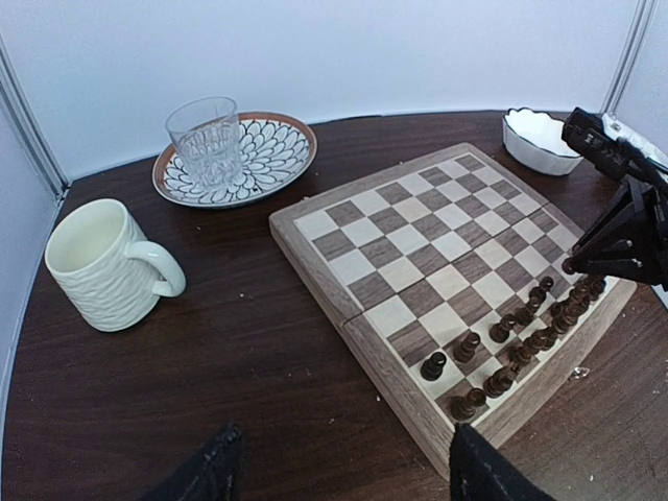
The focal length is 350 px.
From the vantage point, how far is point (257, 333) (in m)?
0.288

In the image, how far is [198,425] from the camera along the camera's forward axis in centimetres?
23.5

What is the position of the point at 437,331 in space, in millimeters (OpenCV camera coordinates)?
(73, 55, 262)

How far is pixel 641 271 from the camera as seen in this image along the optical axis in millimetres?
202

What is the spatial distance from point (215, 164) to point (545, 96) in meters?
0.660

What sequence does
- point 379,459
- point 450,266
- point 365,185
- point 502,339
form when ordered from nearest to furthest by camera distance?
point 379,459 < point 502,339 < point 450,266 < point 365,185

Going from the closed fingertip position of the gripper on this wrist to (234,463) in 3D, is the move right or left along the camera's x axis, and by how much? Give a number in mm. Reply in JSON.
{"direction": "left", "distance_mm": 32}

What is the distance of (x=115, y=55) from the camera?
0.365 meters

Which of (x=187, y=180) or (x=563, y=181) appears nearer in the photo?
(x=187, y=180)

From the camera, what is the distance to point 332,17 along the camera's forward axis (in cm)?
42.0

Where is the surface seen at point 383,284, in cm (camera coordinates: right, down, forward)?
(3.3, 2.0, 29.1)

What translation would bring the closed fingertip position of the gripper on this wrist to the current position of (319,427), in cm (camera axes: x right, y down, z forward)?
(-1.8, 7.0, 14.6)

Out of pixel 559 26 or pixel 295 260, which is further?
pixel 559 26

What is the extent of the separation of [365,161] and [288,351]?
274mm

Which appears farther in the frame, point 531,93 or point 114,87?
point 531,93

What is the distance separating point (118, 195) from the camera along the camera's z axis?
16.27 inches

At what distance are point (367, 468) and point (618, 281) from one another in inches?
12.11

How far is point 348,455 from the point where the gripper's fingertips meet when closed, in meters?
0.158

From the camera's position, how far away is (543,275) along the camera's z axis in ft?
0.973

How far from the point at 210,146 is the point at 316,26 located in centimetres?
24.8

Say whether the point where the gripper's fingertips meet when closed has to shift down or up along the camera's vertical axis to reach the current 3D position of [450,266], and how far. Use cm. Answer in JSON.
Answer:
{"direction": "up", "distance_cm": 4.8}

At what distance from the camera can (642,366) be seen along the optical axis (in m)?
0.254

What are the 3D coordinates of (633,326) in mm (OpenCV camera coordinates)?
(310, 70, 284)

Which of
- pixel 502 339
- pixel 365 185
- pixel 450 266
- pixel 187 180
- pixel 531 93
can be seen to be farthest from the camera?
pixel 531 93

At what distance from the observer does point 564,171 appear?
16.95 inches

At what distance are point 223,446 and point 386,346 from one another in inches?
7.37

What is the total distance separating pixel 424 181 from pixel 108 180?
17.71 inches
